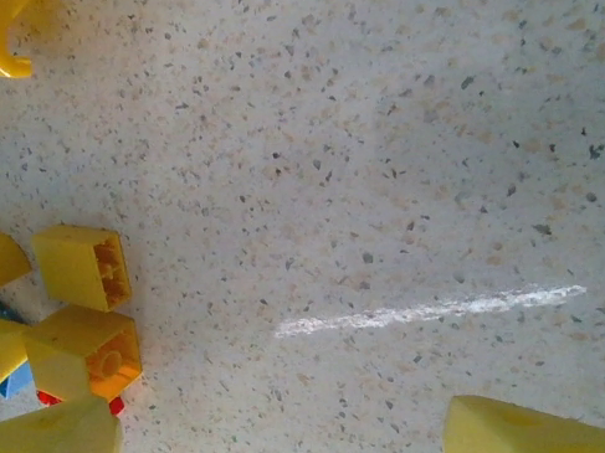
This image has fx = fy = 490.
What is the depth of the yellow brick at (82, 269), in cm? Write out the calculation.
Physical size: about 3.7 cm
Endpoints: (72, 226), (91, 308)
Apparent size = sqrt((91 - 72)^2 + (308 - 226)^2) = 84 px
Depth = focal length * physical size / apparent size = 490 * 3.7 / 84 = 21.6 cm
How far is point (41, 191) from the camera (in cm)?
22.0
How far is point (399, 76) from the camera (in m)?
0.131
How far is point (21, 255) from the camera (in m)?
0.244
